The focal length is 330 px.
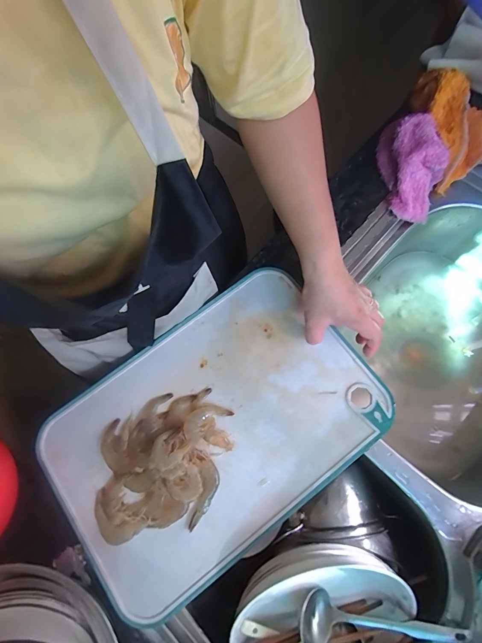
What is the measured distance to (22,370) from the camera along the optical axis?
61.8cm

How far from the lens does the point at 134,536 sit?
38.8 cm

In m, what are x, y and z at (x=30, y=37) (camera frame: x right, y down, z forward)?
(-0.101, -0.136, 0.157)

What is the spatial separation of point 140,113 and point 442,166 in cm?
47.0

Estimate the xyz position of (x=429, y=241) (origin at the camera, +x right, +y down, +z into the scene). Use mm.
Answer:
(354, -150, 617)

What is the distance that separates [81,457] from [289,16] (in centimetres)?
50.2

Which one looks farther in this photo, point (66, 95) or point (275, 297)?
point (275, 297)

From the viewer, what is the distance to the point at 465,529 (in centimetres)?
39.4

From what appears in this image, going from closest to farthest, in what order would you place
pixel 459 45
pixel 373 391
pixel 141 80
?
pixel 141 80, pixel 373 391, pixel 459 45

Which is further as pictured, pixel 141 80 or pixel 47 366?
pixel 47 366

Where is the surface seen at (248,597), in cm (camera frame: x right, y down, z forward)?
(0.9, 30.8, 36.6)

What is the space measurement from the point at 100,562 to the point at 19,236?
0.37m

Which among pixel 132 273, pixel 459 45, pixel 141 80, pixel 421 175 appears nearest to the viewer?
pixel 141 80

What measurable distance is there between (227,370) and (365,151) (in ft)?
1.41

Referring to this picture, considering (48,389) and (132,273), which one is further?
(48,389)

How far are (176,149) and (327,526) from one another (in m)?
0.46

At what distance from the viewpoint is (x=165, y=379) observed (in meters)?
0.44

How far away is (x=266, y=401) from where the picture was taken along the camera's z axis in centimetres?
42.7

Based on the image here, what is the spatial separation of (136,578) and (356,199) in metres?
0.58

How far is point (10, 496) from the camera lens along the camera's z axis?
15.22 inches

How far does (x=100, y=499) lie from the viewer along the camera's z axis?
40.0cm

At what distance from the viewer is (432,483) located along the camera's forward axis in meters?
0.41

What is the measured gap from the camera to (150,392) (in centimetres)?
43.5
